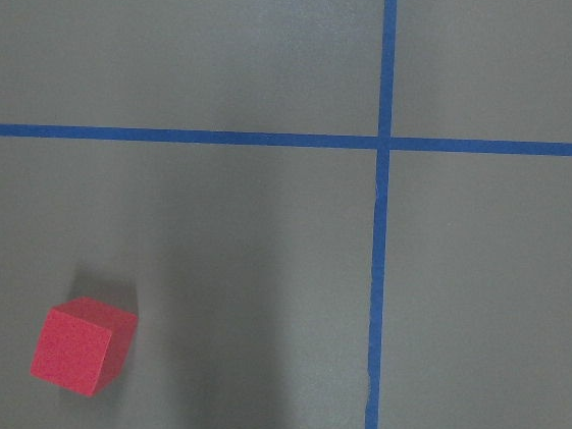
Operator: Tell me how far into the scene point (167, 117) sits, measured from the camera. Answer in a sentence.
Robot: The image puts point (167, 117) at a depth of 15.0 in.
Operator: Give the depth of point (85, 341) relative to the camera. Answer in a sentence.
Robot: From the viewpoint of this photo, point (85, 341) is 13.1 in away.
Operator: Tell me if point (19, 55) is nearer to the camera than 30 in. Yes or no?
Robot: yes
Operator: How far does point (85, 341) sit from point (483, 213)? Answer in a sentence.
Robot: The estimated distance from point (85, 341) to point (483, 213) is 12.2 in.
